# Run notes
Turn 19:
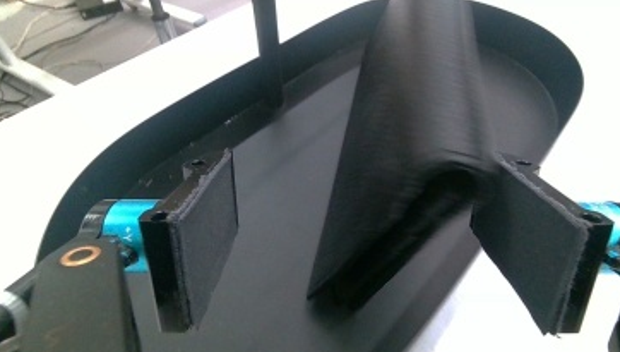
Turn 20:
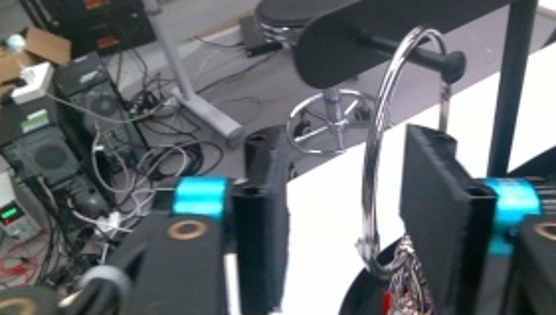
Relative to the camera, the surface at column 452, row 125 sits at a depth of 390 millimetres.
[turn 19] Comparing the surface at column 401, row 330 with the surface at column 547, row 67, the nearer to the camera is the surface at column 401, row 330.
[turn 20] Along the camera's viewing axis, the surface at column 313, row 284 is 291 millimetres out.
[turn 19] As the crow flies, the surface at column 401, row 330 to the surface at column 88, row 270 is 114 millimetres.
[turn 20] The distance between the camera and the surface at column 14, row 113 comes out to 1304 millimetres.
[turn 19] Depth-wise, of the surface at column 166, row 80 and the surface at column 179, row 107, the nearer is the surface at column 179, row 107.
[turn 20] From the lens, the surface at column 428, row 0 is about 152 millimetres away.
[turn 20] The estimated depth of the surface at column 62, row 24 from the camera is 2344 millimetres.
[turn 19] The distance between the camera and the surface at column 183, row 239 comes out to 73 millimetres.
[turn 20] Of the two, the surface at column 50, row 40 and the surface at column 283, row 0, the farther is the surface at column 50, row 40.
